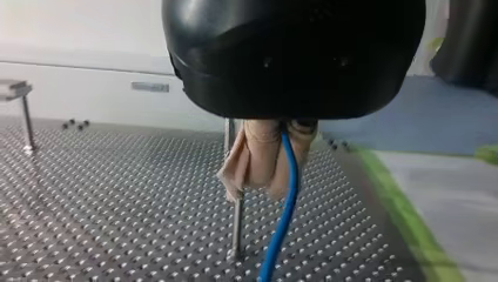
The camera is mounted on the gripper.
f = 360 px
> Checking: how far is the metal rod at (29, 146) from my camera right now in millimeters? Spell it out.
five hundred seventy-six millimetres
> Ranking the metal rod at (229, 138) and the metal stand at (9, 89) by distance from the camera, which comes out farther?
the metal stand
